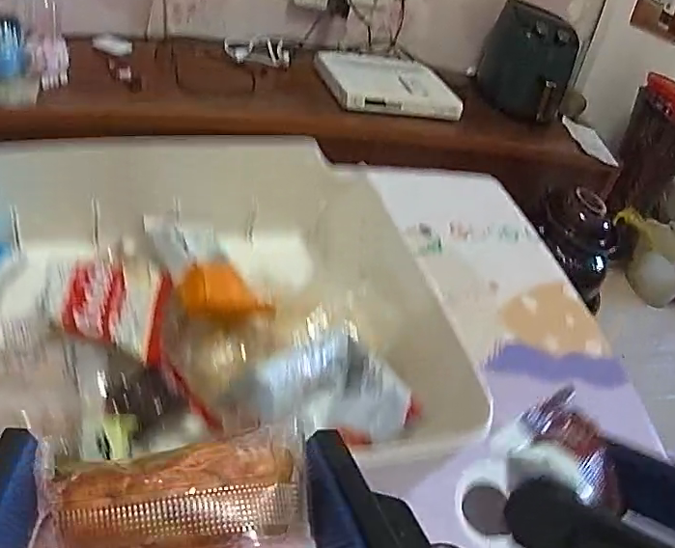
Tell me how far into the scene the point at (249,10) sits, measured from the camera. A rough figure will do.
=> Maybe 1.39 m.
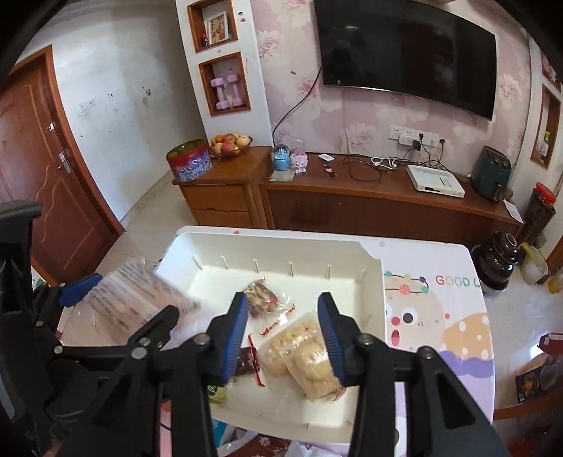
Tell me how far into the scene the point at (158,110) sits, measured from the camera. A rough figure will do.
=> Maybe 1.70 m.
